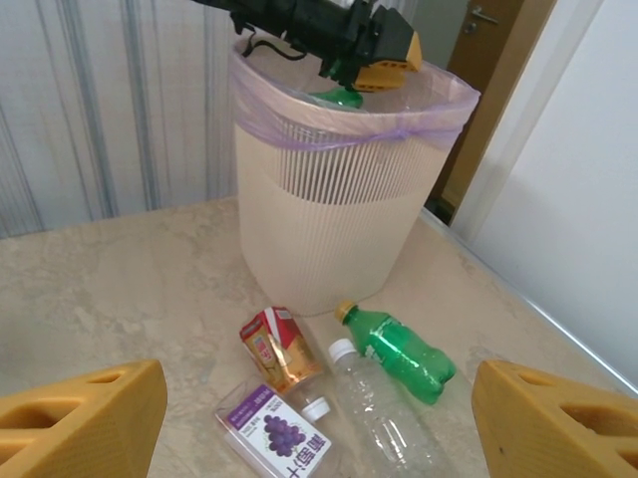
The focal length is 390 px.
- With the gripper opened to 1in, will the green bottle at 420,365 fit between the fingers? Return JSON.
- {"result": false}
- Give an estimate of the overall length of the green bottle at 420,365. (in inches) Return JSON.
- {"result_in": 6.0}
- Please compute the straight-line distance between the green bottle at 420,365 and the purple grape label at 251,405. (in inches) Return JSON.
- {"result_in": 7.8}
